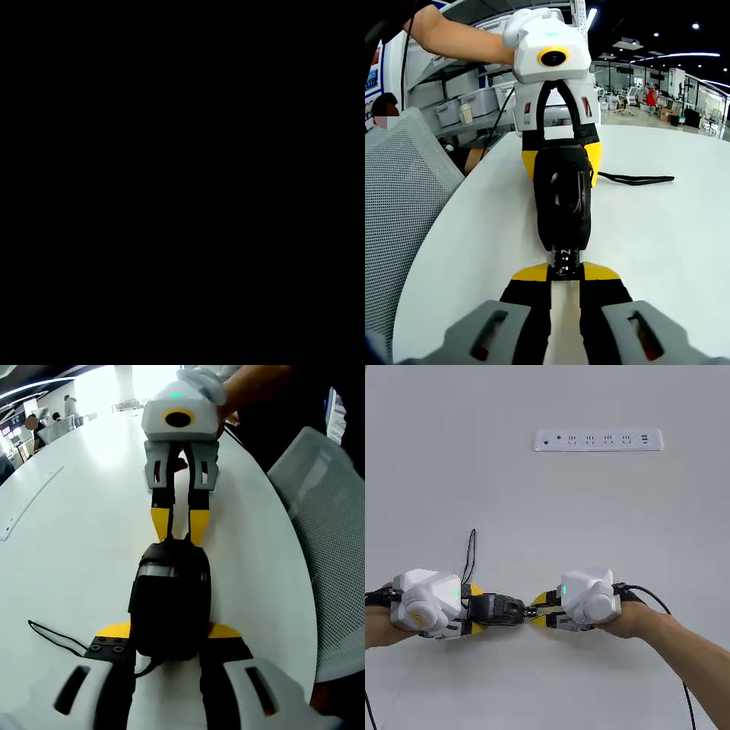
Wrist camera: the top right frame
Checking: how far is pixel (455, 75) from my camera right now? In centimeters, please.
Estimated at 118 cm.
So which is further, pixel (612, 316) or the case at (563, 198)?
The case at (563, 198), I'd say.
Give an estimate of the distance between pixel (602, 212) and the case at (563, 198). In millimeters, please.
I get 86 mm.
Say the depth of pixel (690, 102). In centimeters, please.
Looks like 304 cm.
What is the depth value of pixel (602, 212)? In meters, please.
Approximately 0.18 m.
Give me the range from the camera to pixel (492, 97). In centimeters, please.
Somewhere near 120 cm.
